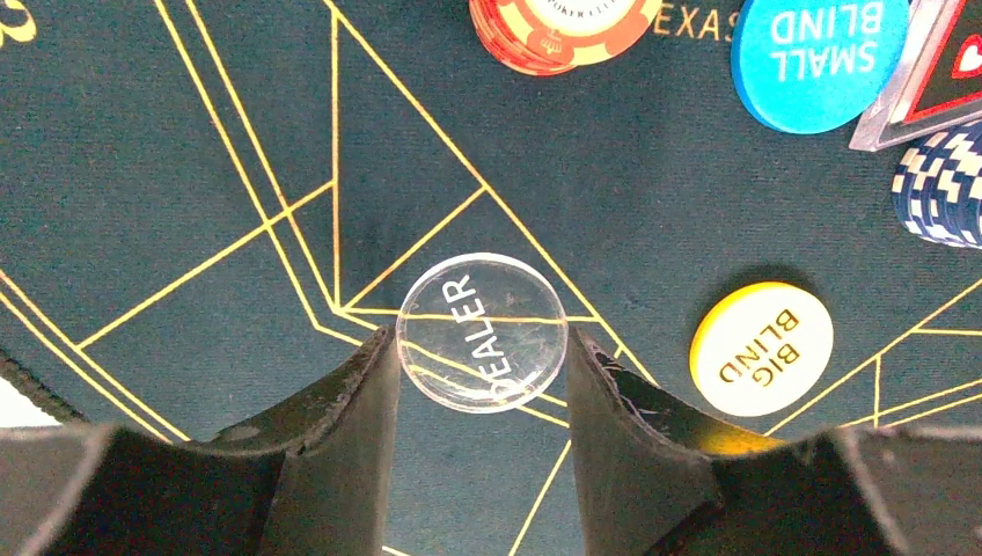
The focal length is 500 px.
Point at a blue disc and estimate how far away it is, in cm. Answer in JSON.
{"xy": [816, 46], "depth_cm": 13.9}
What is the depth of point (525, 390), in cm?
15.1
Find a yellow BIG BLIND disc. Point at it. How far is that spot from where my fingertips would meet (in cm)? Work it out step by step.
Where the fingertips would meet: pixel (486, 338), depth ≈ 14.9 cm
Yellow BIG BLIND disc: pixel (762, 342), depth ≈ 17.0 cm
Ahead = object depth − fingertip depth = 17.0 − 14.9 = 2.1 cm
Right of the fingertips ≈ 9.4 cm
Down from the fingertips ≈ 0.4 cm
Total distance = √(ahead² + right² + down²) = √(2.1² + 9.4² + 0.4²) = 9.6 cm
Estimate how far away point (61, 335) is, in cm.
14.8
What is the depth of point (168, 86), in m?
0.13
